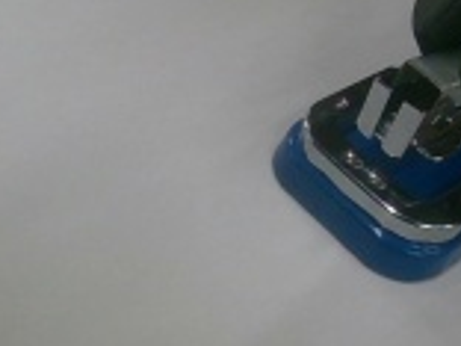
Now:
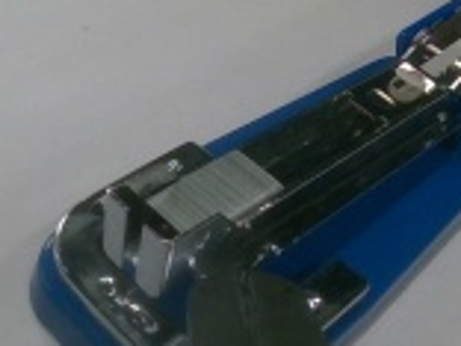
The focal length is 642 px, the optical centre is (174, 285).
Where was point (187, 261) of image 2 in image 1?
[422, 134]
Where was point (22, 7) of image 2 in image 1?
out of view
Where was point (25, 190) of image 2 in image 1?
[257, 100]
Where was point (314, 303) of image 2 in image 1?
out of view
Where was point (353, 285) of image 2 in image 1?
out of view
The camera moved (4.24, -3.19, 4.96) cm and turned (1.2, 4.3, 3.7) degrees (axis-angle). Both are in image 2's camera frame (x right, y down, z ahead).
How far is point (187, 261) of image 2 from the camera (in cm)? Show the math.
Same point in image 1: (422, 134)
Lens distortion: small
With the camera's turn undone = (422, 134) rotated by (-1.2, -4.3, -3.7) degrees = (358, 138)
Shift in x = 358 - 187 = 171 px
Pixels from centre = 358 - 174 = 184 px
Depth = (focal length × move right - pixels from centre × move ahead) / shift = (642 × 4.24 - 184 × 4.96) / 171 = (2722.08 - 912.64) / 171 = 1809.44 / 171 = 10.6 cm
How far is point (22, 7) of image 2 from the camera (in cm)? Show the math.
Same point in image 1: out of view, so can't triangulate
Estimated depth ≈ 19.6 cm
